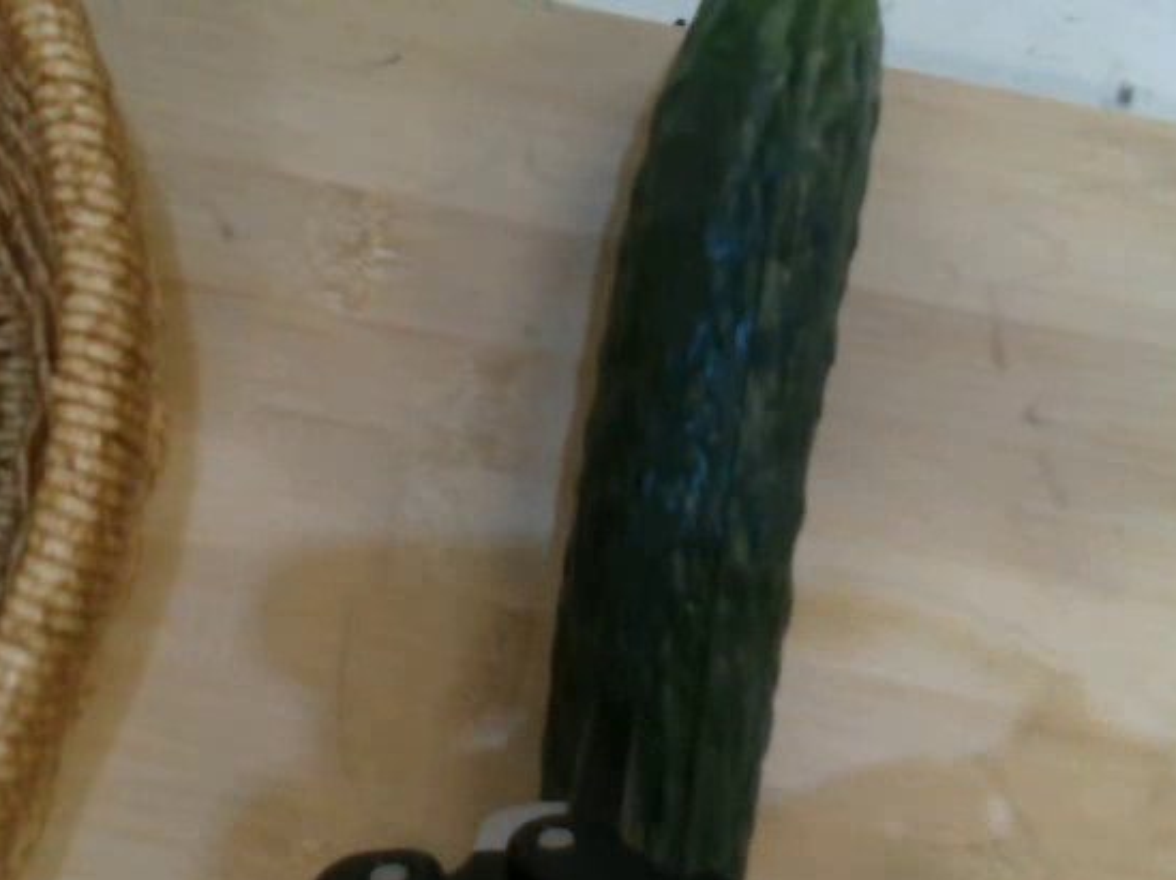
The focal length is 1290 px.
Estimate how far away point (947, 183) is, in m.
0.26
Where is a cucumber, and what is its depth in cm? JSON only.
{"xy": [748, 193], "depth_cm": 20.5}
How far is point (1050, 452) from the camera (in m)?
0.25
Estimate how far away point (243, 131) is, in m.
0.26
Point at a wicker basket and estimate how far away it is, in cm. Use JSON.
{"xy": [71, 298], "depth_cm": 16.9}
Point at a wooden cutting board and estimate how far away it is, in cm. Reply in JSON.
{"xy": [1087, 523], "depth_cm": 24.7}
